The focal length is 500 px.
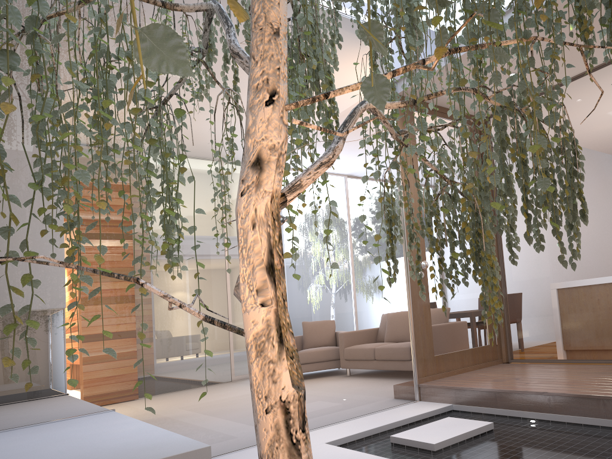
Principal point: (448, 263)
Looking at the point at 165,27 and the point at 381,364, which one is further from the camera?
the point at 381,364

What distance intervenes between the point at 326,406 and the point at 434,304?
1.27 m

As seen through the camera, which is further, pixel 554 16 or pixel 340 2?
pixel 340 2

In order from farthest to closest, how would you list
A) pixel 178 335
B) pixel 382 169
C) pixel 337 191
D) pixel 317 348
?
pixel 382 169
pixel 337 191
pixel 317 348
pixel 178 335

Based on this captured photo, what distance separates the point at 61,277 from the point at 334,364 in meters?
1.70

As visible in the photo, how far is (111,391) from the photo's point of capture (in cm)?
267

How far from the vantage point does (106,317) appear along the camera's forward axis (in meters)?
2.70

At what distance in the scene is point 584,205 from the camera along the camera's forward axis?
146 centimetres

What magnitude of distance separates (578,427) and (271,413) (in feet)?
8.10

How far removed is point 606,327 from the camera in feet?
13.6

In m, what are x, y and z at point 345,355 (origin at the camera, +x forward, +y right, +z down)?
(3.68, -0.74, 0.67)

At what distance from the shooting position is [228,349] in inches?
123

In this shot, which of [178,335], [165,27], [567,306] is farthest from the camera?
[567,306]

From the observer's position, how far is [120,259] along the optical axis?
9.10 ft

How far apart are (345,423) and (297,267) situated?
1158mm

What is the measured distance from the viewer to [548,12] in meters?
0.99

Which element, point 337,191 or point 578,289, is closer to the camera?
point 337,191

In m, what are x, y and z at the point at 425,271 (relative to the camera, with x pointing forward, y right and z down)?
(4.31, -0.19, 0.07)

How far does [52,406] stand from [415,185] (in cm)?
217

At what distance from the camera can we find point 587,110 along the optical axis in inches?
168

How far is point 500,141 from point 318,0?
977 millimetres

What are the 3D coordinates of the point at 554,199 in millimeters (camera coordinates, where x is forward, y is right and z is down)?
(1349, 285, -172)

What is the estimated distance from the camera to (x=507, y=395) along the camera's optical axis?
3.45 m
